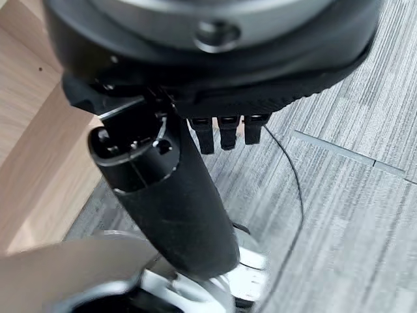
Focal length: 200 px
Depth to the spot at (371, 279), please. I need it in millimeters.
470
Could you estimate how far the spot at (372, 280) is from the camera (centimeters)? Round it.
47
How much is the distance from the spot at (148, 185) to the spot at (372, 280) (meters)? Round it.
0.64
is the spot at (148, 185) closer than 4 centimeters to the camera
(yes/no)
no
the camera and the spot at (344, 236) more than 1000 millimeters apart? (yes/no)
no
